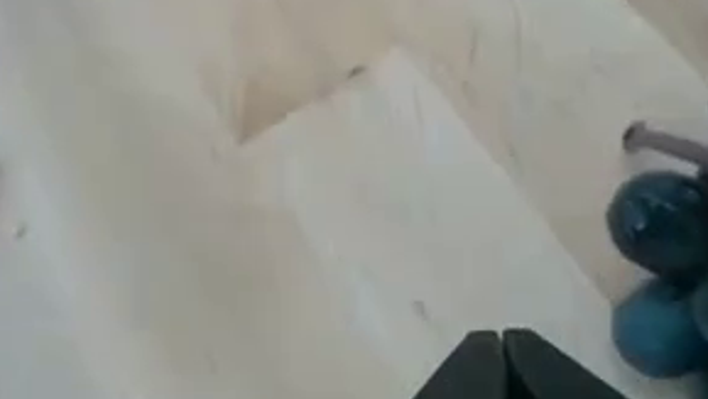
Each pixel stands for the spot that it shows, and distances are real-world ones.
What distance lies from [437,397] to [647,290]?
0.064m

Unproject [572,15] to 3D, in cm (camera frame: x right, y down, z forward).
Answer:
(4.9, -4.1, 17.6)

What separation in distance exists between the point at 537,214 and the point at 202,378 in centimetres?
7.6

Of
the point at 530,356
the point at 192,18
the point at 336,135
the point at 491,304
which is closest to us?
the point at 530,356

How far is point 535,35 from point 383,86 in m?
0.036

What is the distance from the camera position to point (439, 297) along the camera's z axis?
0.158 meters

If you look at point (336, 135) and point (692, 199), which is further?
point (336, 135)

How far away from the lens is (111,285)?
17.8cm

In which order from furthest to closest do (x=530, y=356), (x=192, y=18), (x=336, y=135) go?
(x=192, y=18)
(x=336, y=135)
(x=530, y=356)

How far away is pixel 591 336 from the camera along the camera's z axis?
0.147 m

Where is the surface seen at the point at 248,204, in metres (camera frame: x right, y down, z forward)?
(-0.023, 0.001, 0.177)

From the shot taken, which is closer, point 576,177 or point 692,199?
point 692,199

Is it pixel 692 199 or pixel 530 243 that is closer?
pixel 692 199

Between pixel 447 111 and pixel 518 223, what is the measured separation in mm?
31

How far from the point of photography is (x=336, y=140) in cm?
17.8

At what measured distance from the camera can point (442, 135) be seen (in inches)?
6.78

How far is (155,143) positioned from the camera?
190 millimetres

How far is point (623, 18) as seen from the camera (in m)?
0.173

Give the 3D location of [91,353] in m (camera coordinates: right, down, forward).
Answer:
(-0.055, 0.033, 0.173)

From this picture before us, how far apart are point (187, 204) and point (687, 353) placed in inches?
4.34

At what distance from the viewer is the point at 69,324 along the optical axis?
0.177m

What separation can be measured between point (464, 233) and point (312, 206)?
0.034 m

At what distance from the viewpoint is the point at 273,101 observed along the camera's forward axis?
0.613 feet
